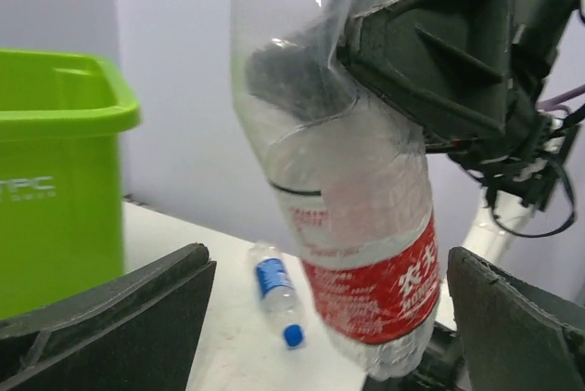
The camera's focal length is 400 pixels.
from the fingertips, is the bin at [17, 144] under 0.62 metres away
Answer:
Yes.
